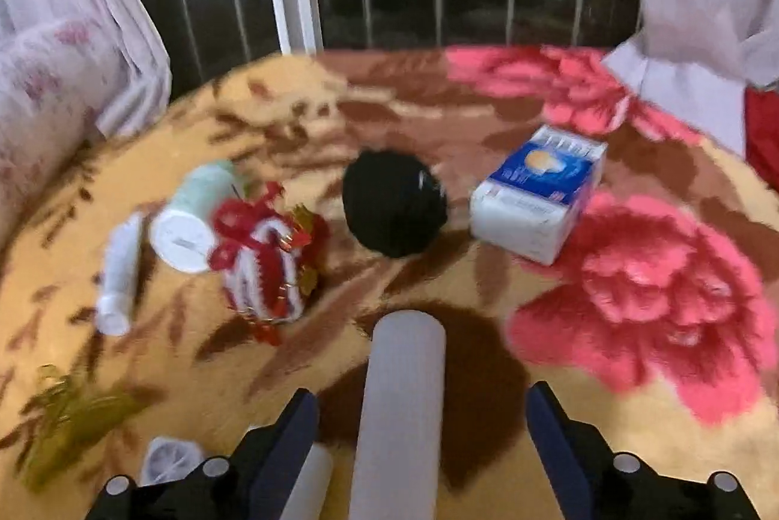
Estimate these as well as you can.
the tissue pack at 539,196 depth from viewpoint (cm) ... 18.3
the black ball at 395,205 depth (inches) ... 6.9
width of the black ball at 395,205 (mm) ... 54
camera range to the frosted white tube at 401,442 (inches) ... 4.8
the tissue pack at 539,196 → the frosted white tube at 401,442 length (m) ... 0.139
